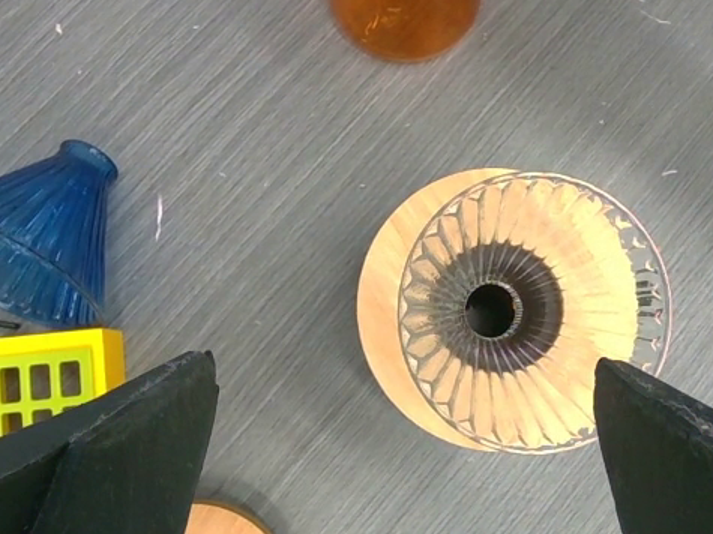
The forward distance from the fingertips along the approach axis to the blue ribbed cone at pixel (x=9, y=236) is 0.112 metres.
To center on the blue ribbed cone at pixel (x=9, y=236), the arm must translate left.
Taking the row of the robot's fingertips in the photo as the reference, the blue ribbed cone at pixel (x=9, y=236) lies above it.
